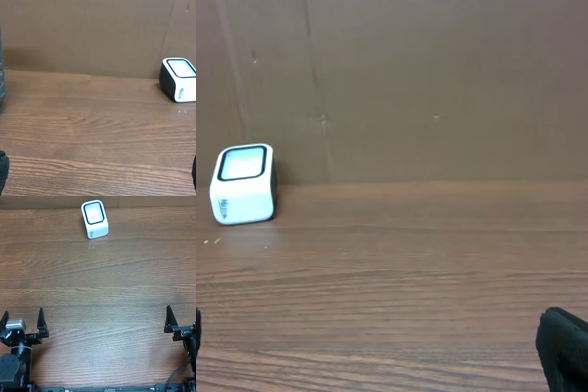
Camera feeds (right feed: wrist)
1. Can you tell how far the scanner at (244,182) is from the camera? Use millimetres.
Its depth is about 518 mm.
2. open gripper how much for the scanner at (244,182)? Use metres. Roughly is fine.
About 0.09 m across.
